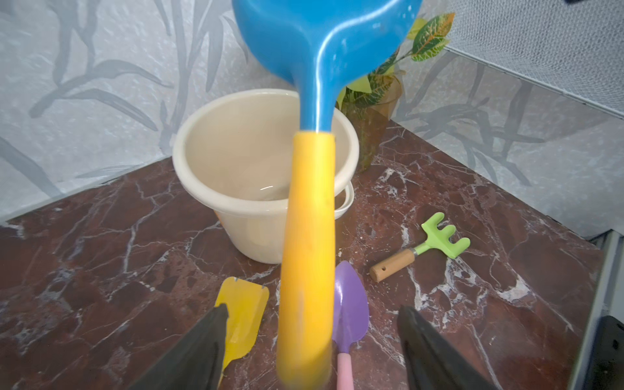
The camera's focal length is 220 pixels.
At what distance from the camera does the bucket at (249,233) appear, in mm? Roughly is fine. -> 259 mm
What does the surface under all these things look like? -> Dark reddish-brown marble with pale veins
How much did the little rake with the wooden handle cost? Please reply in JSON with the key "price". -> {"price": "can't tell from the photo"}
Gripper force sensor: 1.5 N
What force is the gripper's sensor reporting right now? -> 1.5 N
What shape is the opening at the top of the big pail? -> Round
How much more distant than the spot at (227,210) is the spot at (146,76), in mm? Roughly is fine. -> 219 mm
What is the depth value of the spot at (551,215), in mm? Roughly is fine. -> 509 mm
